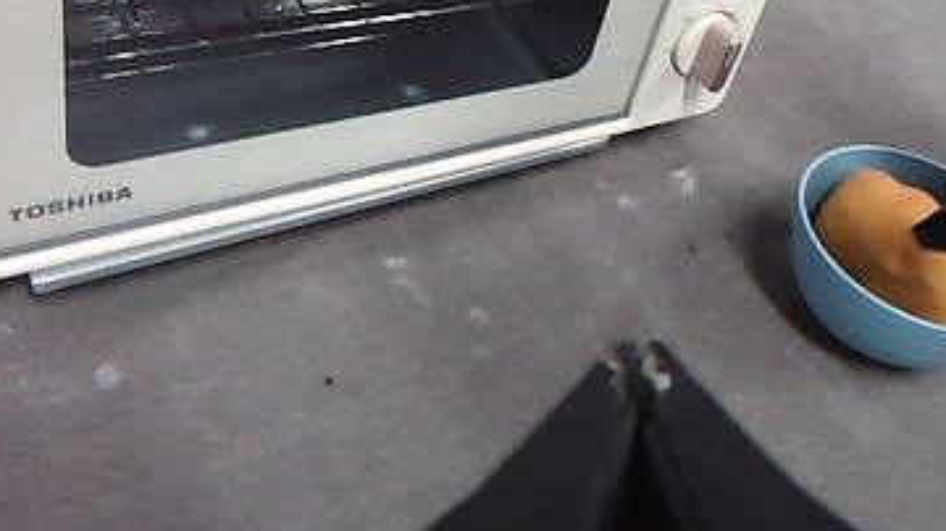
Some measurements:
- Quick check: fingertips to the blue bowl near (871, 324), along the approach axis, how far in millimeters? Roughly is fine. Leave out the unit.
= 365
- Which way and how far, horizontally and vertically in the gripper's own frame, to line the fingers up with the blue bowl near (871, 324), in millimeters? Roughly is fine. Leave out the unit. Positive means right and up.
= (+103, -192)
